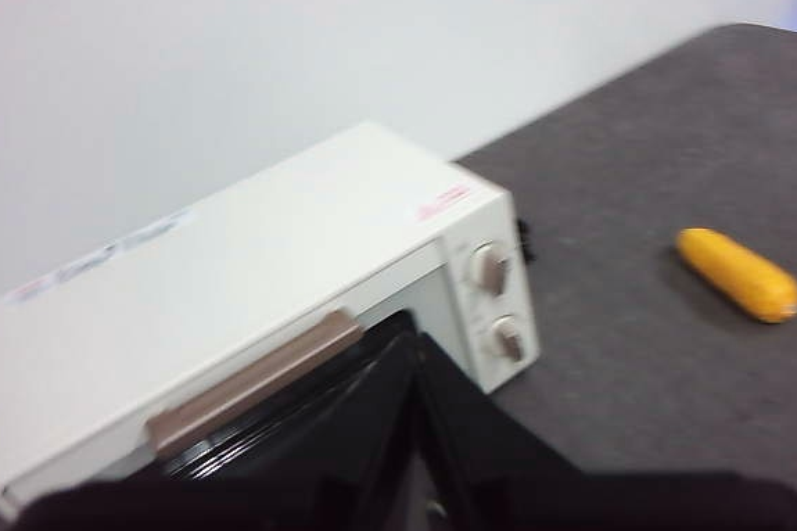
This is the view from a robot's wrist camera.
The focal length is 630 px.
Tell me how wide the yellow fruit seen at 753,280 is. about 4 centimeters
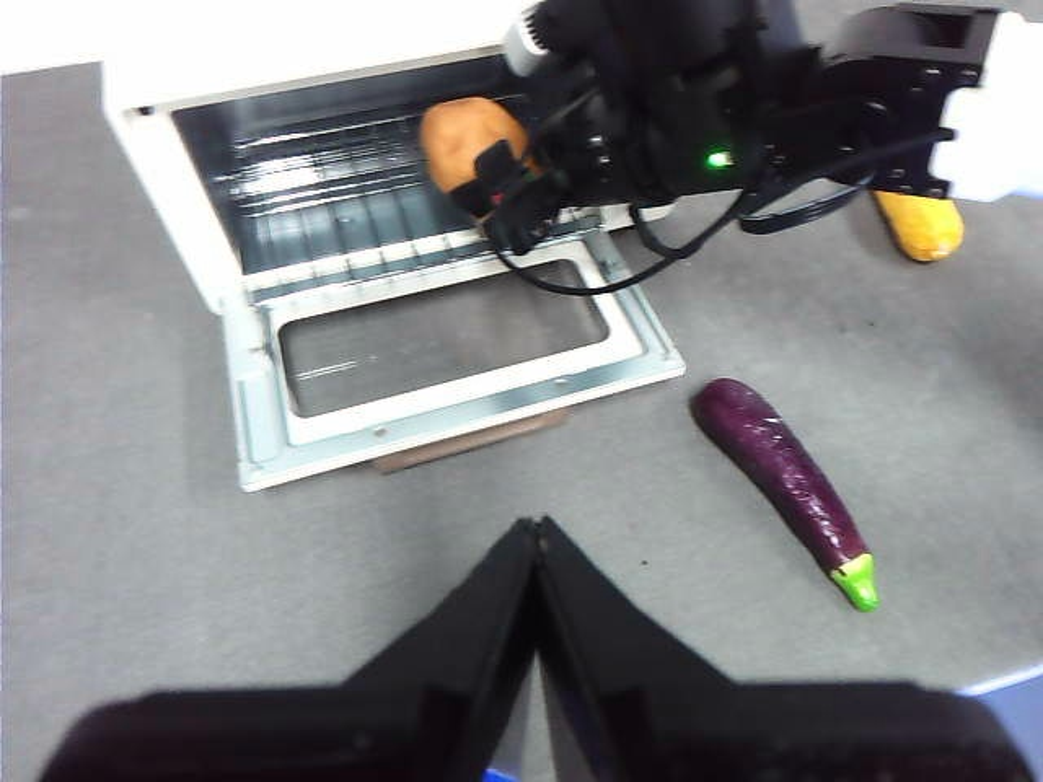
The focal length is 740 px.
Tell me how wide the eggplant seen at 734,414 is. about 4 centimeters
